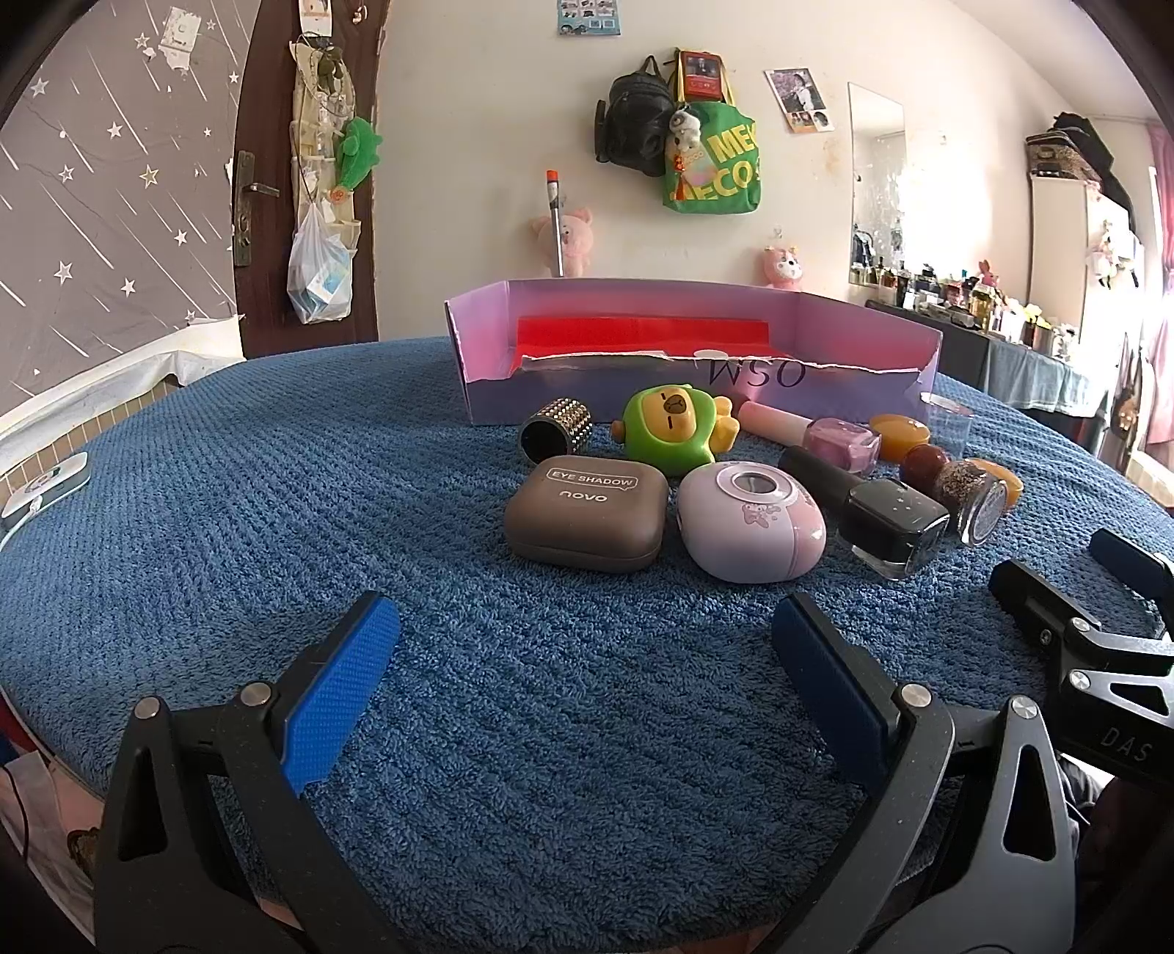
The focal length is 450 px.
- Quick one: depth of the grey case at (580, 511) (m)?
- 0.132 metres.
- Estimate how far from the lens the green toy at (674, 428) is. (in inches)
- 6.9 inches.
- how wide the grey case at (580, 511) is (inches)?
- 1.8 inches.
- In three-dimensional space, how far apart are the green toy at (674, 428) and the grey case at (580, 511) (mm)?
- 63 millimetres.
